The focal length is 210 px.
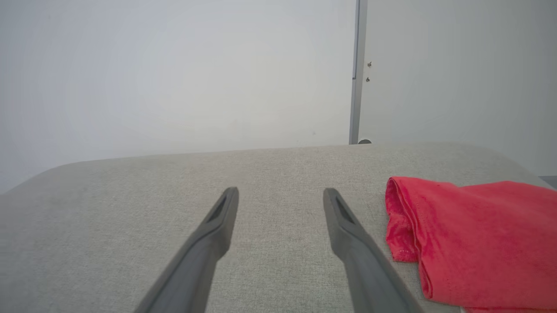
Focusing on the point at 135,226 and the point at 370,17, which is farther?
the point at 370,17

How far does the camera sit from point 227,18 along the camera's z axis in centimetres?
51.0

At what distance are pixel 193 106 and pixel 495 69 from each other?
34.20 inches

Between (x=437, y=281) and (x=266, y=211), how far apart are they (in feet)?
0.597

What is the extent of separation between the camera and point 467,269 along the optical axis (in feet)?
0.527

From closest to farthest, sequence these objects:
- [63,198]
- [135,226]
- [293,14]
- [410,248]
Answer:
[410,248], [135,226], [63,198], [293,14]

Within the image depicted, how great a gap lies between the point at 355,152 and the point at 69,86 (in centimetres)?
88.0

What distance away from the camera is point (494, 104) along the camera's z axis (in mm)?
600

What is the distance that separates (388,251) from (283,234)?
0.362ft

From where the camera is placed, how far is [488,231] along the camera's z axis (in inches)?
6.80

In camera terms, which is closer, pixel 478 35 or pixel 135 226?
pixel 135 226

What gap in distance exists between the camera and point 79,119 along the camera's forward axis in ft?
2.340

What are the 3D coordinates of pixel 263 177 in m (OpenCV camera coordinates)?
(-0.023, 0.032, 0.343)

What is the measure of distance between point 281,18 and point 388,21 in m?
0.285

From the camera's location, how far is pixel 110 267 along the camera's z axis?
23.3 centimetres

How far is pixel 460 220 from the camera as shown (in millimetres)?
185

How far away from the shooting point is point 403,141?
2.329 feet

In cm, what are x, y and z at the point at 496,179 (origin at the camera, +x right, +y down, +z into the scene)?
(32.0, 3.2, 29.6)

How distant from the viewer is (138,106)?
26.10 inches

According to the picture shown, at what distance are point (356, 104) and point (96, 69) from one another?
77.6cm

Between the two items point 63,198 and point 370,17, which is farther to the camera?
point 370,17

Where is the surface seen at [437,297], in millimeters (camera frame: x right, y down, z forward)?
(126, 110, 160)

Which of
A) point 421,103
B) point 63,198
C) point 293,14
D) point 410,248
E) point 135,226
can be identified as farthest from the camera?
point 421,103
